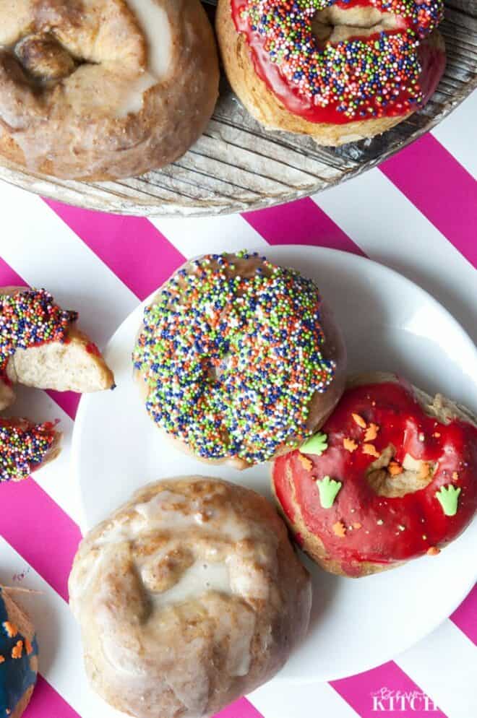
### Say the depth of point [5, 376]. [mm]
566 millimetres

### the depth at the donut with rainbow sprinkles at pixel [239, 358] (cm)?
51.4 centimetres

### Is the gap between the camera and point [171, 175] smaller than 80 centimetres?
Yes

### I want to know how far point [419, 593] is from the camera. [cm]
56.7 centimetres

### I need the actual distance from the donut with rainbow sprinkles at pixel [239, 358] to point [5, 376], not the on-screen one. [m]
0.116 metres

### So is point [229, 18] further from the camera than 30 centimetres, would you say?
Yes

